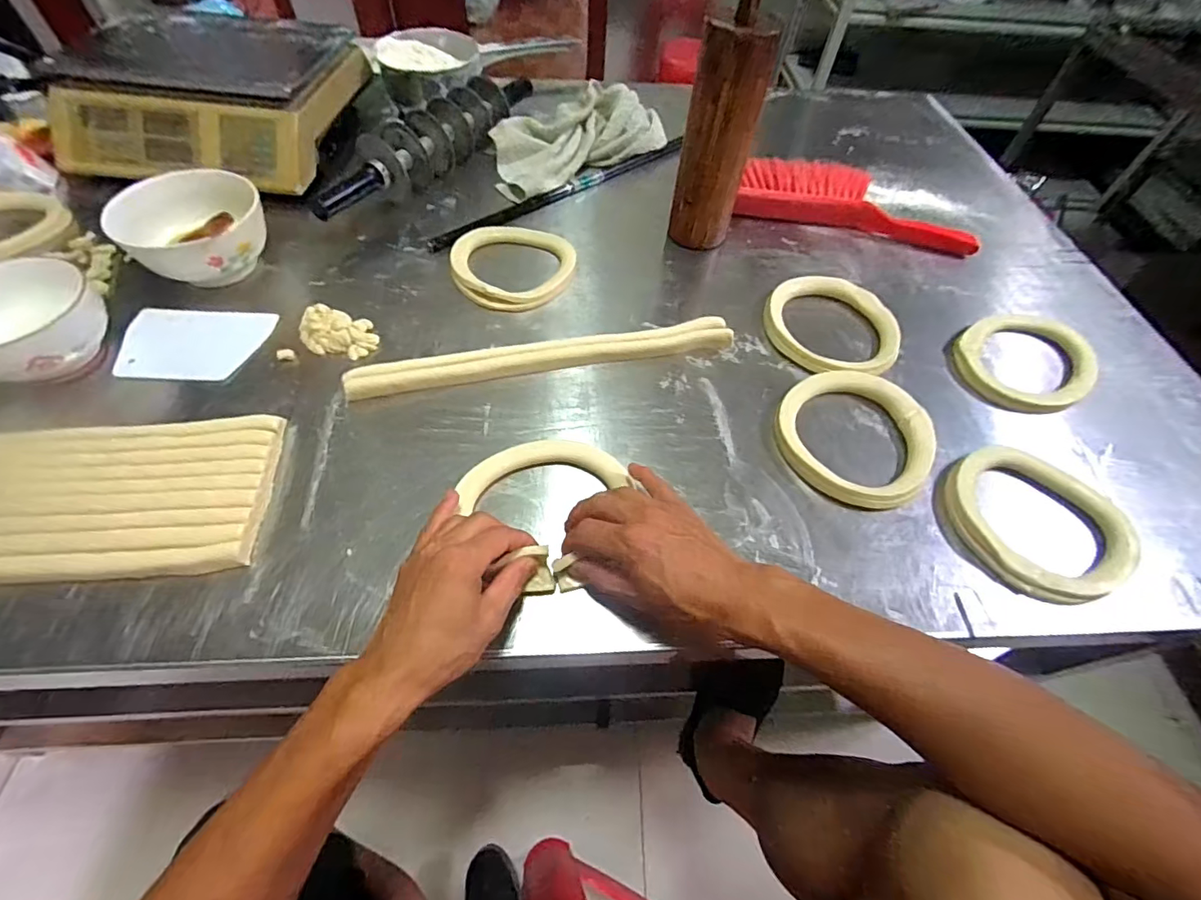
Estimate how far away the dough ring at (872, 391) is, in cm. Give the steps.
Opposite edges: (775, 441), (936, 441)
Actual size ~ 15.9 cm
Size in the image = 936 - 775 = 161 px
Focal length ~ 510 px
Depth = focal length * actual size / size in the image = 510 * 15.9 / 161 = 50.4 cm
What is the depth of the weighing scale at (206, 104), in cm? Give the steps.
Opposite edges: (42, 66), (357, 95)
Actual size ~ 46.6 cm
Size in the image = sqrt((357 - 42)**2 + (95 - 66)**2) = 316 px
Depth = focal length * actual size / size in the image = 510 * 46.6 / 316 = 75.2 cm
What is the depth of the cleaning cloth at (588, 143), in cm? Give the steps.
Opposite edges: (496, 185), (661, 120)
Actual size ~ 26.8 cm
Size in the image = sqrt((661 - 496)**2 + (185 - 120)**2) = 177 px
Depth = focal length * actual size / size in the image = 510 * 26.8 / 177 = 77.2 cm
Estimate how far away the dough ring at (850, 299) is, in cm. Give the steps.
Opposite edges: (763, 326), (899, 326)
Actual size ~ 16.1 cm
Size in the image = 899 - 763 = 136 px
Depth = focal length * actual size / size in the image = 510 * 16.1 / 136 = 60.4 cm
